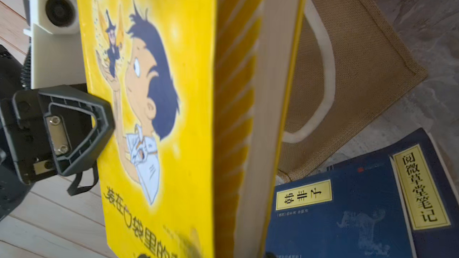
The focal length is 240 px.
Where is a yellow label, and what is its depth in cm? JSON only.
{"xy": [425, 208], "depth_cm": 24.6}
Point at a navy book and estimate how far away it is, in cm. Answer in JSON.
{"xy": [339, 229], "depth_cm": 29.6}
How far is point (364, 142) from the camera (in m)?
0.360
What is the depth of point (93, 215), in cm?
71.1
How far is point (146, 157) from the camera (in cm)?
12.5
